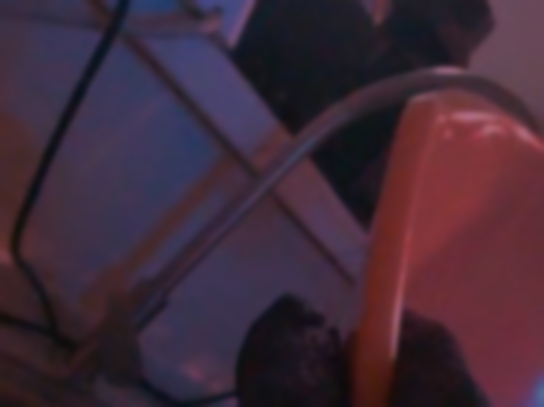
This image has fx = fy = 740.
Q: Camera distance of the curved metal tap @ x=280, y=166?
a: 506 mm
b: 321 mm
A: a
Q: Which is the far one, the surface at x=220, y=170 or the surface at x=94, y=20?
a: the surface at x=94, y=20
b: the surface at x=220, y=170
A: b
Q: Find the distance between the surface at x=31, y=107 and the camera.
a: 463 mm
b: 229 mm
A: a
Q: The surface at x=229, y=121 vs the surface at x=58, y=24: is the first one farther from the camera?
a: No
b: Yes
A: b
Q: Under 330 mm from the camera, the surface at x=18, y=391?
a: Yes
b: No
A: b
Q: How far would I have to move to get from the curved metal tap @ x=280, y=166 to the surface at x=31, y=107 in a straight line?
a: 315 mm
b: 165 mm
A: b
